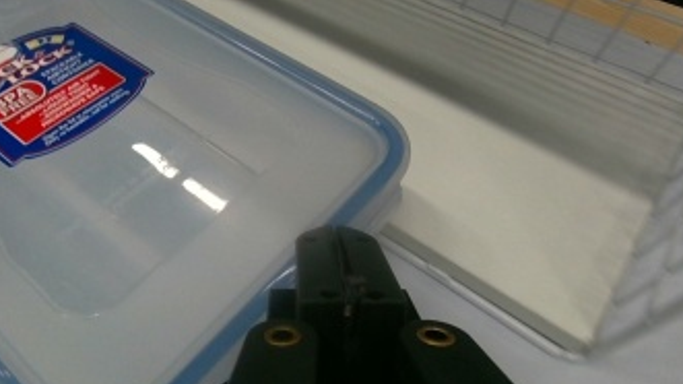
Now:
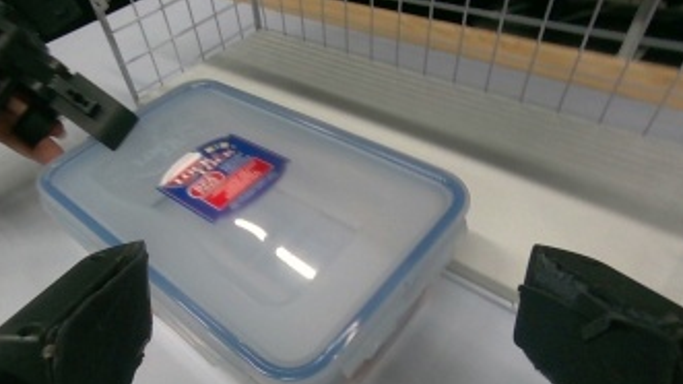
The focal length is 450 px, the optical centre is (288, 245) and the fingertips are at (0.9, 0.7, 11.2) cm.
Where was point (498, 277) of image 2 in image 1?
[435, 246]
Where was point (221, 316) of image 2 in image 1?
out of view
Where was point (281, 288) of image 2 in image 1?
[103, 281]
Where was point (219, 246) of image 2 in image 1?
[14, 207]
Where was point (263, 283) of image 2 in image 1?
[73, 273]
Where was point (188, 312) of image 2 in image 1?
out of view
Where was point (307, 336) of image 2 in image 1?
[132, 368]
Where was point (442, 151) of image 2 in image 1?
[364, 66]
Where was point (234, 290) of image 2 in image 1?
[21, 278]
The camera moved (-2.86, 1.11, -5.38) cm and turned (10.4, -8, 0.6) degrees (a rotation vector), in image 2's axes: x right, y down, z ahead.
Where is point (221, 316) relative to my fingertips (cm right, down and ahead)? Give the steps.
Match in image 1: out of view, so can't triangulate
Depth ≈ 16.1 cm
Right of the camera = (x - centre x) * depth / focal length = (221 - 288) * 16.1 / 450 = -2.4 cm
Down from the camera = (y - centre y) * depth / focal length = (316 - 245) * 16.1 / 450 = 2.5 cm
From the fingertips = (right, down, depth) - fingertips = (-2.4, 2.5, 16.1) - (0.9, 0.7, 11.2) = (-3.3, 1.8, 4.9) cm
Between the fingers? no
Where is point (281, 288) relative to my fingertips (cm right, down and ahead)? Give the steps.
Match in image 1: (103, 281)
Lens distortion: small
With the camera's turn undone = (103, 281) rotated by (-10.4, 8, -0.6) degrees = (169, 363)
Parallax in x = 169 - 281 = -112 px
Pixels from centre = 169 - 288 = -119 px
Depth = (focal length * move right - pixels from centre * move ahead) / parallax = (450 * (-2.86) - (-119) * (-5.38)) / (-112) = (-1287 - 640.22) / (-112) = -1927.22 / (-112) = 17.2 cm
Right of the camera = (x - centre x) * depth / focal length = (281 - 288) * 17.2 / 450 = -0.3 cm
Down from the camera = (y - centre y) * depth / focal length = (288 - 245) * 17.2 / 450 = 1.6 cm
From the fingertips = (right, down, depth) - fingertips = (-0.3, 1.6, 17.2) - (0.9, 0.7, 11.2) = (-1.2, 0.9, 6.0) cm
Between the fingers? no
